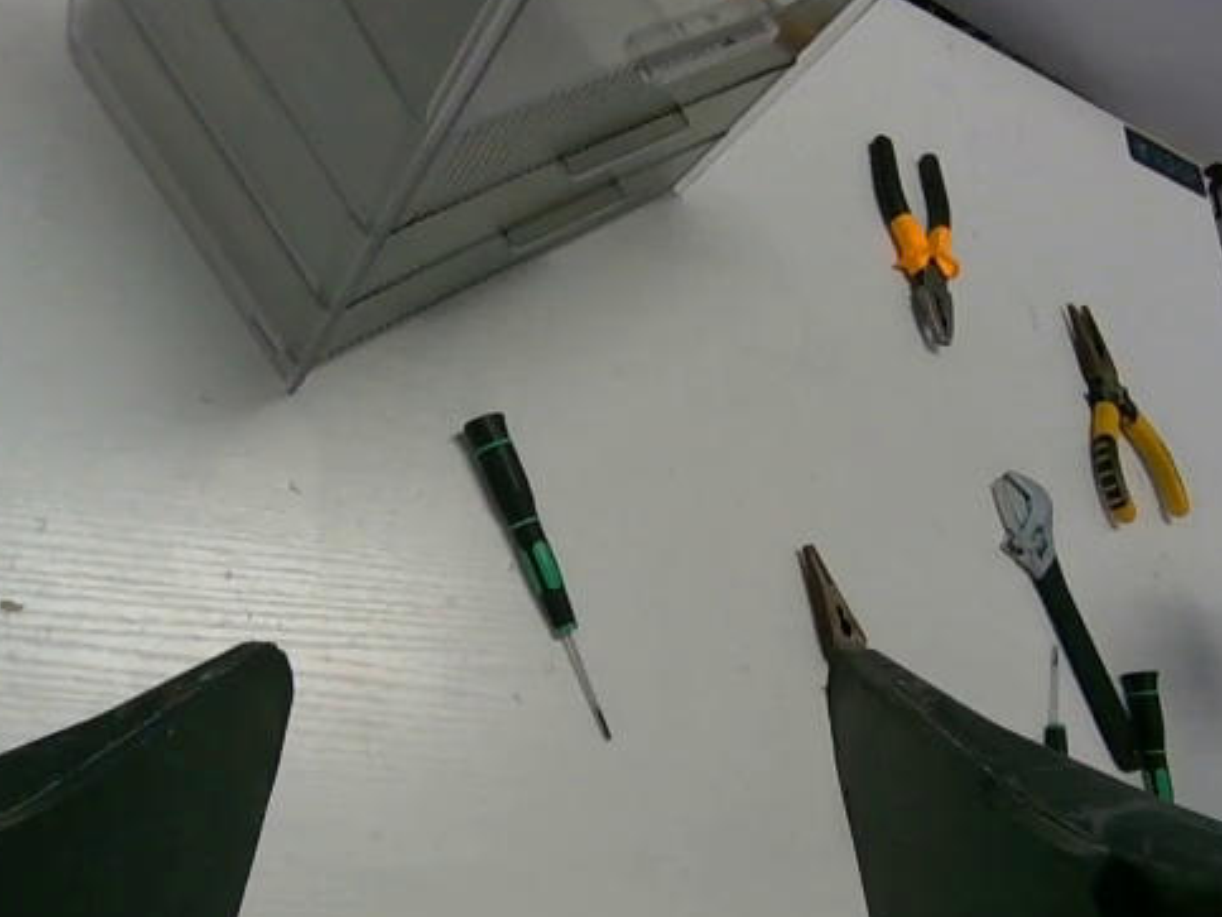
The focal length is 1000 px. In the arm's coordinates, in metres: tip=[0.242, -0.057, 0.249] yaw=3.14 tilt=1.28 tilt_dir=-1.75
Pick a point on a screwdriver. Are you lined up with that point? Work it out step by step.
Screwdriver: pixel (528, 549)
Going straight down, the gripper lands at: (227, 805)
Offset right in the picture ≈ 0.107 m
Offset up in the picture ≈ 0.110 m
Picture right, in the arm's axes = (cos(yaw), sin(yaw)) = (cos(3.14), sin(3.14)) = (-1.000, 0.002)
Picture up, in the arm's axes = (-sin(yaw), cos(yaw)) = (-0.002, -1.000)
Move = offset right × picture right + offset up × picture up = 0.107 × (-1.000, 0.002) + 0.110 × (-0.002, -1.000) = (-0.107, -0.110) m
New position = tip + move = (0.242, -0.057) + (-0.107, -0.110) = (0.135, -0.167) m
Distance to move = √((-0.107)² + (-0.110)²) = 0.153 m
Lined up (within 0.02 m)? 0.153 ≥ 0.02, so no
